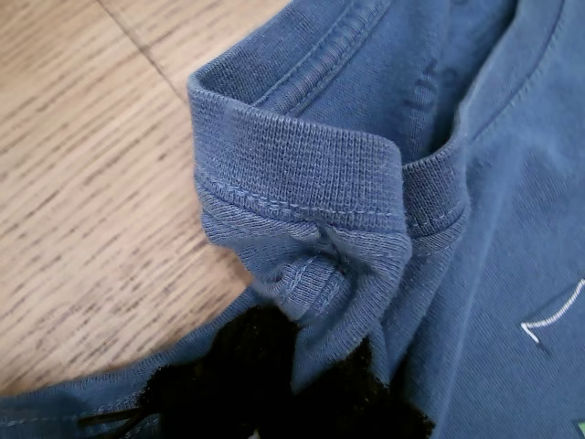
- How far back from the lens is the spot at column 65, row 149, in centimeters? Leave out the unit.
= 10.9
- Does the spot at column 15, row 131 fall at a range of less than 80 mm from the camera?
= No
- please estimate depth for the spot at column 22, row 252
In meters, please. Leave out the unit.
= 0.103
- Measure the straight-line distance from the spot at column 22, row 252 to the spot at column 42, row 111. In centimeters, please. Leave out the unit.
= 4.9
